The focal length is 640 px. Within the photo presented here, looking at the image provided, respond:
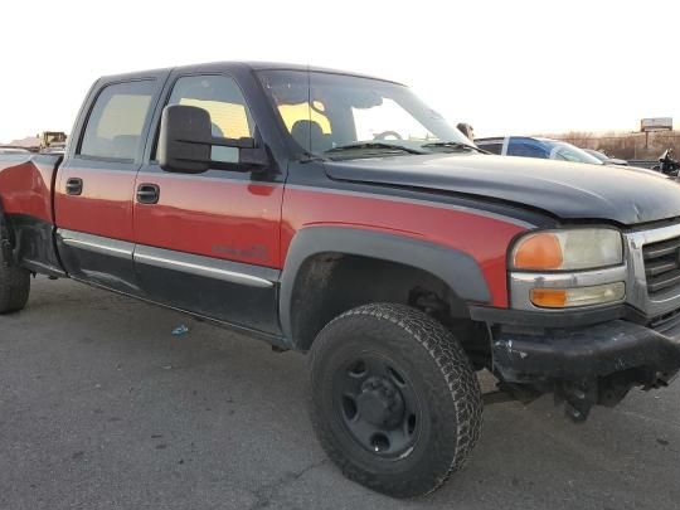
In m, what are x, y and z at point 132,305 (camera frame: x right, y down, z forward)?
(-1.93, 0.47, 5.97)

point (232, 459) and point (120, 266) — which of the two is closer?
point (232, 459)

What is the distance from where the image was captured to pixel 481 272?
241 cm

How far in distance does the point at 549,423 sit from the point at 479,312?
141cm

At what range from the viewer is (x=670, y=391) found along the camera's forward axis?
12.9 ft

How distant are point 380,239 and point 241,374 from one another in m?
1.99

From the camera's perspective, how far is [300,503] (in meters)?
2.74

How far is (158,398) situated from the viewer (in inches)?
151

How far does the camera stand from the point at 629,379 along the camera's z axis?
8.29 ft

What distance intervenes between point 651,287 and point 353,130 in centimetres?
166

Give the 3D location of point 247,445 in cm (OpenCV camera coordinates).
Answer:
(-47, 96, 327)

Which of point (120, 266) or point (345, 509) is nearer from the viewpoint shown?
point (345, 509)

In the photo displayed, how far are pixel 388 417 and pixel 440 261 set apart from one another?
0.73 m

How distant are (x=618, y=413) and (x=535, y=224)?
1.82m

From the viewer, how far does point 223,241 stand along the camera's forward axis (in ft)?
10.9

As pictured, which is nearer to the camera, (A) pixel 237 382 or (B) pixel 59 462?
(B) pixel 59 462

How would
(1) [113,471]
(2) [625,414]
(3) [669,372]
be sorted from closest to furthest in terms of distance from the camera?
(3) [669,372] < (1) [113,471] < (2) [625,414]

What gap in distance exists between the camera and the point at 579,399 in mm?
2485

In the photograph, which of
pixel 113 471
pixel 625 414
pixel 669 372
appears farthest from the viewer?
pixel 625 414

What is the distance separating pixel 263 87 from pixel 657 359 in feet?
7.36

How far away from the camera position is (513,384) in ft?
8.78

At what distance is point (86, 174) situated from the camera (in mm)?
4257

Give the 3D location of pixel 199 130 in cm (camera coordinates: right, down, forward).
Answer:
(-66, -59, 302)
